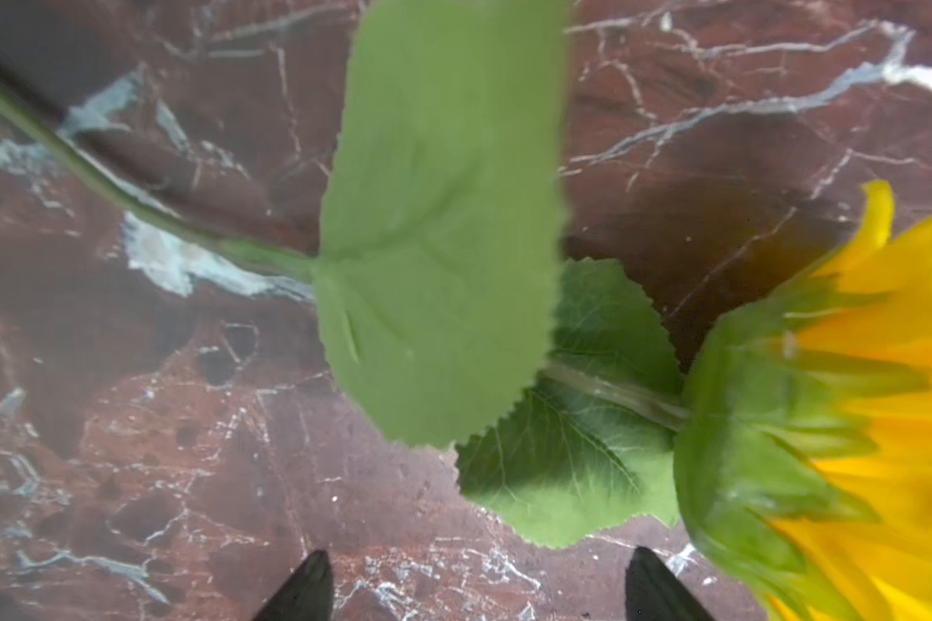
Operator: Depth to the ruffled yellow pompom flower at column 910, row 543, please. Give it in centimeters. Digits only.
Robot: 8.0
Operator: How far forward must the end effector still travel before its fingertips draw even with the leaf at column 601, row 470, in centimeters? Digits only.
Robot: 2.6
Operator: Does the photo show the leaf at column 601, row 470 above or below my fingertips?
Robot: above
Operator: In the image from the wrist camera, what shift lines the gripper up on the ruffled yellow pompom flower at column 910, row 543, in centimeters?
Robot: 8.1 to the right / 1.7 up
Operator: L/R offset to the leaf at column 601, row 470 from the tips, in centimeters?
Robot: 3.4 to the right
